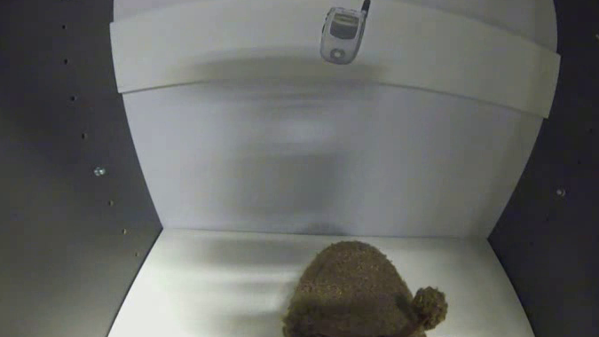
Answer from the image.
Query: Is the camera more than 10 centimetres away from the white rail seen at (224, 54)? Format: JSON
Result: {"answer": true}
Query: quick check: the surface at (324, 104) or the surface at (306, 31) closer to cam? Format: JSON
Result: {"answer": "surface at (306, 31)"}
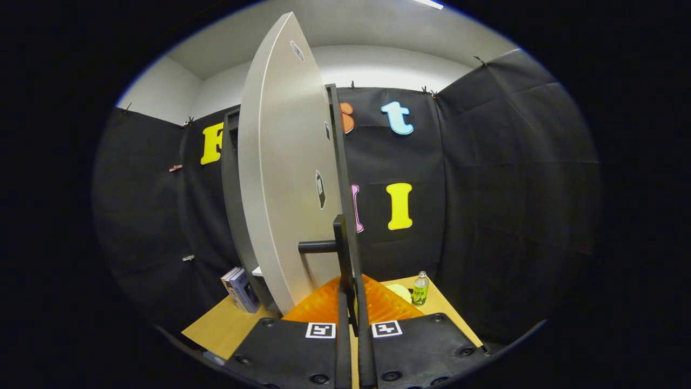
Query: Is the camera more than 40 centimetres away from the surface at (408, 104)? Format: JSON
Result: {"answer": true}
Query: quick check: the surface at (398, 258) or the green bottle seen at (421, 288) closer to cam? Format: JSON
Result: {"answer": "green bottle seen at (421, 288)"}
